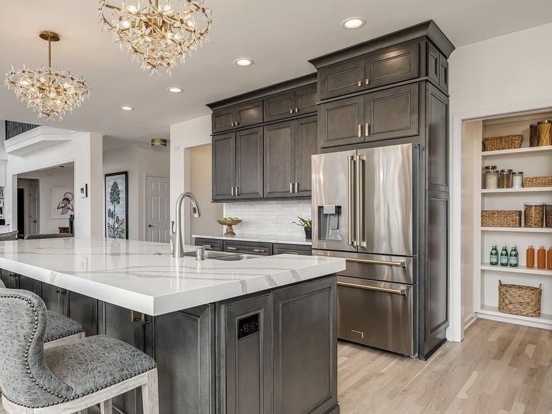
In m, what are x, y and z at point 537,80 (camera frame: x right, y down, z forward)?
(2.03, -0.99, 3.19)

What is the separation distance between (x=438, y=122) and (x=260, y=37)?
1.63 meters

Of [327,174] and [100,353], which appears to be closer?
[100,353]

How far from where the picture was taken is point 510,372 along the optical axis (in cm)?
292

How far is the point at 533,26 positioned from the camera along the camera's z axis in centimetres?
319

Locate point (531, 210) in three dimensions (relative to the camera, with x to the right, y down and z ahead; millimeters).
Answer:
(2558, 35, 4118)

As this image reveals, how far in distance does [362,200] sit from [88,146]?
5511 millimetres

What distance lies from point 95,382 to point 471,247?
12.9 ft

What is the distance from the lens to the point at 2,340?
47.7 inches

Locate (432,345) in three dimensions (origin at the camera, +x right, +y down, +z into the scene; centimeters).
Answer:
(126, 112, 327)

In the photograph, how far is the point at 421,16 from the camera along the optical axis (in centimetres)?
293

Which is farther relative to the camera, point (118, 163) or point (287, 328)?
point (118, 163)

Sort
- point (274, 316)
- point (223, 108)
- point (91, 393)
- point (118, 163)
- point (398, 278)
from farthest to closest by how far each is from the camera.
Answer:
1. point (118, 163)
2. point (223, 108)
3. point (398, 278)
4. point (274, 316)
5. point (91, 393)

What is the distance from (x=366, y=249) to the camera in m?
3.30

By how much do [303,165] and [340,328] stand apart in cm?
176

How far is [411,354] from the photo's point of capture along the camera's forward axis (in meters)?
3.14

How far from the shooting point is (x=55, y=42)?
320 centimetres

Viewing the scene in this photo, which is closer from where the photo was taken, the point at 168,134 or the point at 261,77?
the point at 261,77

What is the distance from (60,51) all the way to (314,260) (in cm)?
299

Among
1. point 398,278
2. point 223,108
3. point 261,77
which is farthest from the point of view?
point 223,108

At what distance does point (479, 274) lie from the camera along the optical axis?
4411 mm

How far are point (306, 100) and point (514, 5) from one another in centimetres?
198

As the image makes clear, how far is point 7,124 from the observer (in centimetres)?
941
